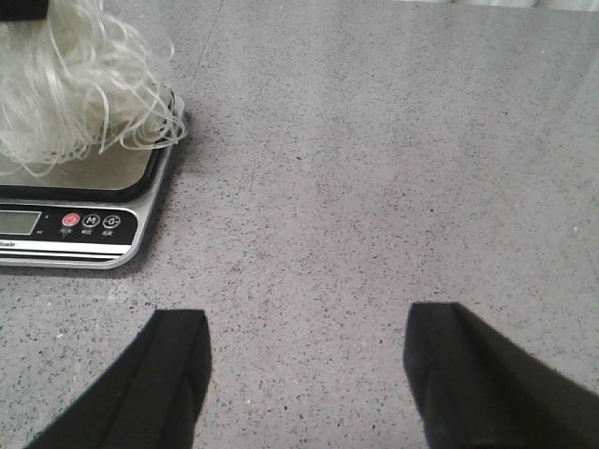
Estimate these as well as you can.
Q: Please report the distance between the lens and the vermicelli located at (65, 94). No need to be exact.
A: 31 cm
Q: distance camera the scale located at (76, 200)
No need to be exact.
A: 34 cm
Q: distance camera the spot at pixel (294, 183)
No need to be exact.
A: 40 cm
Q: Could you tell me how far apart the spot at pixel (302, 398) and the vermicelli located at (65, 94) really are? No need to be exact.
A: 25 cm
Q: whats closer to the camera the spot at pixel (94, 136) or the spot at pixel (302, 398)
A: the spot at pixel (302, 398)
Q: Which is farther away in this picture, the spot at pixel (519, 340) or the spot at pixel (254, 89)?
A: the spot at pixel (254, 89)
